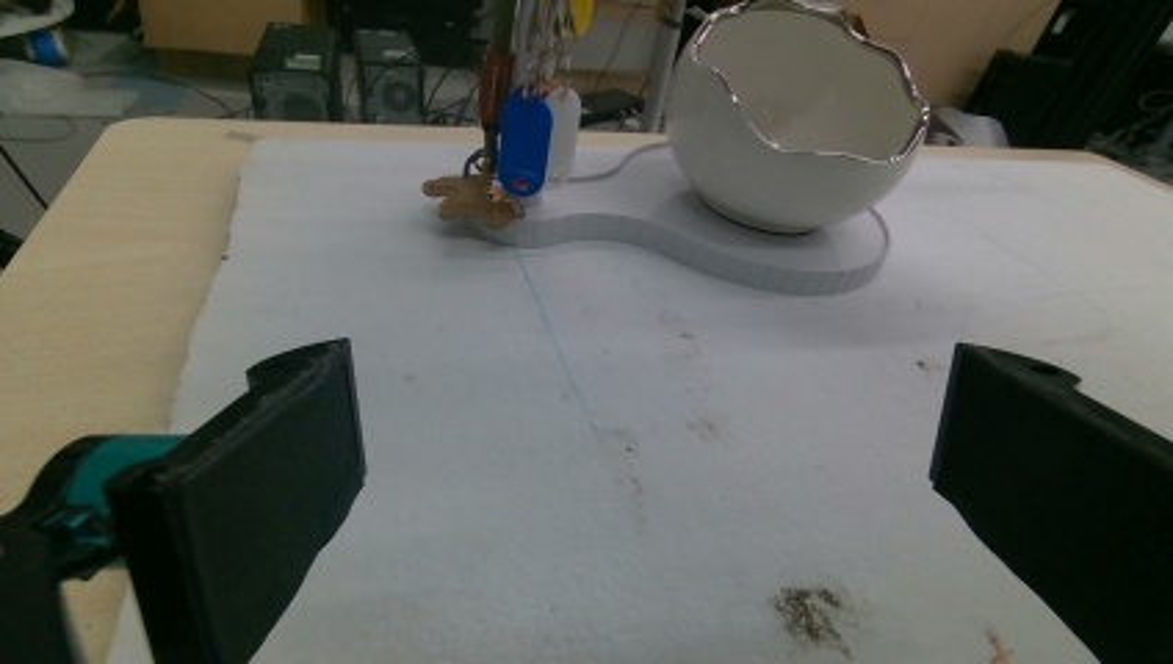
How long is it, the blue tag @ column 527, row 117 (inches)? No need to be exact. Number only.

2

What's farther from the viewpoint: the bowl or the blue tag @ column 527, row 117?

bowl

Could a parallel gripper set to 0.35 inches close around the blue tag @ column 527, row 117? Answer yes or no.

no

